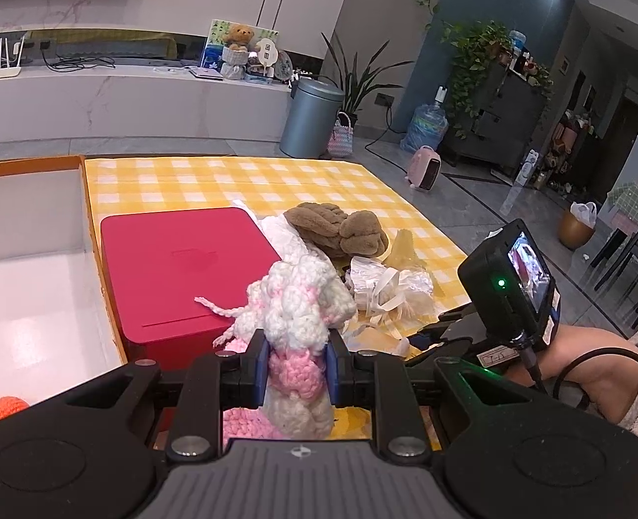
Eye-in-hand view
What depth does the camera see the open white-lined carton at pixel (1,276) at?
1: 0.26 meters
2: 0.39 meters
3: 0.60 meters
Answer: 1: 0.26 meters
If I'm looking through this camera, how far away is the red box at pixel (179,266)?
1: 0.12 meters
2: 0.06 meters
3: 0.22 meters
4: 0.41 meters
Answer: 3: 0.22 meters
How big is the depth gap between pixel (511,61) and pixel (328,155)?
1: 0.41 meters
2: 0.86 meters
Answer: 1: 0.41 meters
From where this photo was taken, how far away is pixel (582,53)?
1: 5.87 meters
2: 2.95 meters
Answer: 2: 2.95 meters
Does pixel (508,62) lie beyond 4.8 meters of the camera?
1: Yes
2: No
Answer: 2: No
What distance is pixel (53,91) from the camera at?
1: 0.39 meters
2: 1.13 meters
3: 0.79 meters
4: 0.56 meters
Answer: 2: 1.13 meters
